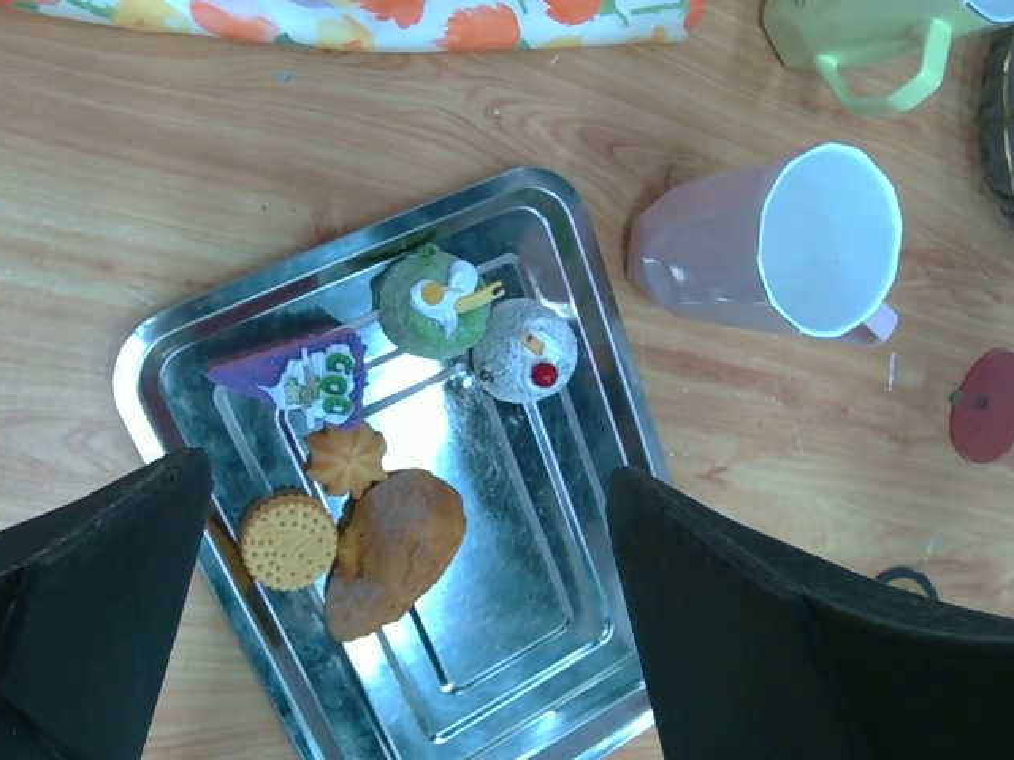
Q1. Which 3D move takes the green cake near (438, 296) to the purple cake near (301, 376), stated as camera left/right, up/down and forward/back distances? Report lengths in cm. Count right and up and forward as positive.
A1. (-6.1, -3.7, -1.6)

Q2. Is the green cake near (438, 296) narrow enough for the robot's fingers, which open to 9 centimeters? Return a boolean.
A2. true

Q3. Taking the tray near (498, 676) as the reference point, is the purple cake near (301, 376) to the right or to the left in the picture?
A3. left

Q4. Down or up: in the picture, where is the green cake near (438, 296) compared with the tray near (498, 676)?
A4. up

